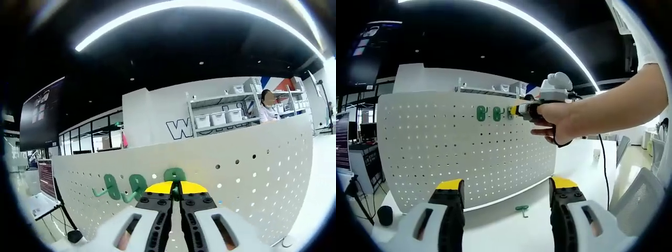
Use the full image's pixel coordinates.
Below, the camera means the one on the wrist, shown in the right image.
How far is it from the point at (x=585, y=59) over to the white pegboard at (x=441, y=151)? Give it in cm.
about 377.1cm
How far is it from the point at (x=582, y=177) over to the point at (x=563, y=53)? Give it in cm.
about 299.4cm
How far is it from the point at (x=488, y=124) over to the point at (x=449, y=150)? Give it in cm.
about 13.2cm
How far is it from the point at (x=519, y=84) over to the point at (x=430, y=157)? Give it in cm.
about 309.1cm
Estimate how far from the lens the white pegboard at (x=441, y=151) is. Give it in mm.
about 248mm
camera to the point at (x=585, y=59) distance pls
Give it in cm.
about 213.5cm
